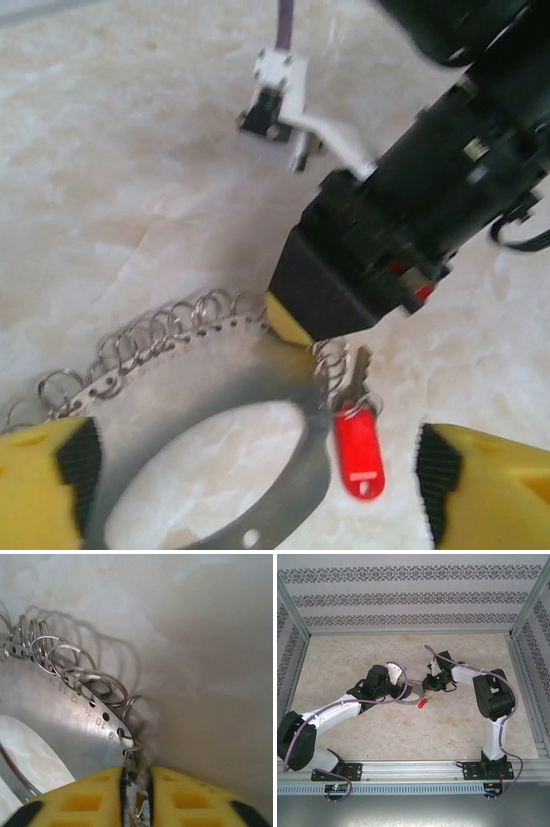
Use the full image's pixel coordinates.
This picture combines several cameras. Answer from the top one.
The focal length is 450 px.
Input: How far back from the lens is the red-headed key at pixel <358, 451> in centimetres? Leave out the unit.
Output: 24.0
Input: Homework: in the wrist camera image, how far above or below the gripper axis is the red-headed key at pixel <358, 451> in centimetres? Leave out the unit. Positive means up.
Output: -11.6
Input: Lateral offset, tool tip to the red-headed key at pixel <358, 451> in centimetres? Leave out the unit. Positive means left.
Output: -5.4
